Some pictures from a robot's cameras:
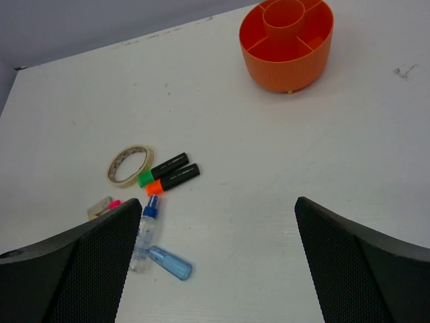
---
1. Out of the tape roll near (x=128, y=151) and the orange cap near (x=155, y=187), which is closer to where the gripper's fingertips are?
orange cap
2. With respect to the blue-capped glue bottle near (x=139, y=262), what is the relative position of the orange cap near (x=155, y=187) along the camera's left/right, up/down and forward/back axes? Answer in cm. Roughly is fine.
right 2, then up 13, then forward 3
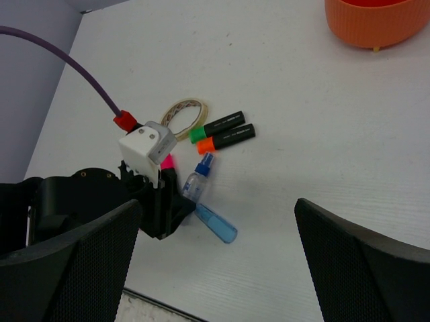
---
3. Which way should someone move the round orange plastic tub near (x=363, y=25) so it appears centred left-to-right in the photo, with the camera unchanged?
left
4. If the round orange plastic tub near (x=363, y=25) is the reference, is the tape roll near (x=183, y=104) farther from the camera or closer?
farther
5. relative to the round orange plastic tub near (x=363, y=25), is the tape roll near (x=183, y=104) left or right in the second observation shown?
left
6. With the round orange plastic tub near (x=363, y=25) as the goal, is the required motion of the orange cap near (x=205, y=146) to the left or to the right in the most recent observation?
right
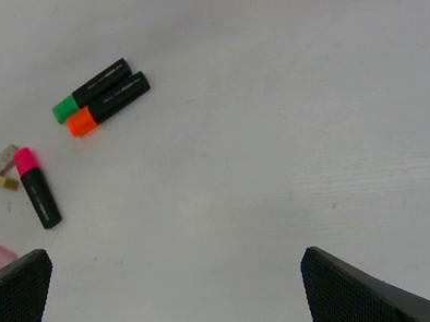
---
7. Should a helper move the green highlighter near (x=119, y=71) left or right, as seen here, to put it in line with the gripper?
right
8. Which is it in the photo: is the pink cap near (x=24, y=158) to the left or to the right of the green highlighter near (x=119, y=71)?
left
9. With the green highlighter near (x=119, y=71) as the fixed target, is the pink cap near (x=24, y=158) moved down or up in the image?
up
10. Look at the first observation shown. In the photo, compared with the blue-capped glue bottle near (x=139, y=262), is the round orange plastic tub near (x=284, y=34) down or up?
up
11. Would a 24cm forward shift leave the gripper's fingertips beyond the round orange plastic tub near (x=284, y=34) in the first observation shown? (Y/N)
N
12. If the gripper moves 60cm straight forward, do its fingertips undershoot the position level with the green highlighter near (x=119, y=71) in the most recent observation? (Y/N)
N
